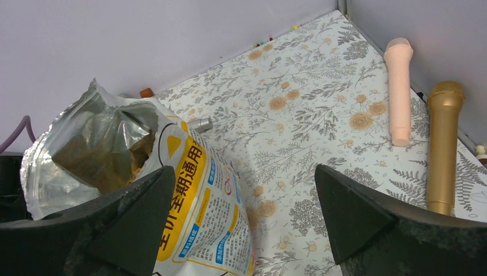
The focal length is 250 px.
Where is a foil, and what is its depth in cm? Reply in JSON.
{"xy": [83, 160], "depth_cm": 30.1}
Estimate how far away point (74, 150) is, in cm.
28.5
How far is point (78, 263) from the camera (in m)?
0.067
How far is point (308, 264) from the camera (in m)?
0.374
